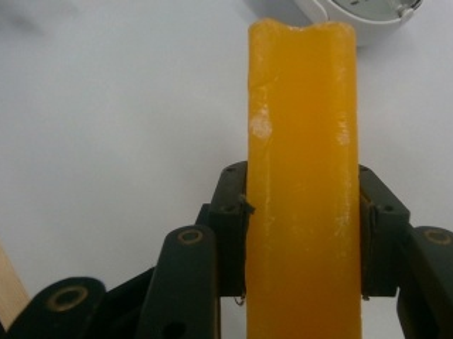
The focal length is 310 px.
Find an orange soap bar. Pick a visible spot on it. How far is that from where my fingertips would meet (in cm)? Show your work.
Where the fingertips would meet: at (292, 187), depth ≈ 11.2 cm
Orange soap bar: at (303, 242), depth ≈ 8.0 cm
Forward = object depth − fingertip depth = 8.0 − 11.2 = -3.2 cm
Right of the fingertips ≈ 0.0 cm
Down from the fingertips ≈ 1.2 cm
Distance = √(forward² + right² + down²) = √((-3.2)² + 0.0² + 1.2²) = 3.4 cm
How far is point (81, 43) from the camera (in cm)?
23.2
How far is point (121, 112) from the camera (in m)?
0.22
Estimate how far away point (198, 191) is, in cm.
21.1
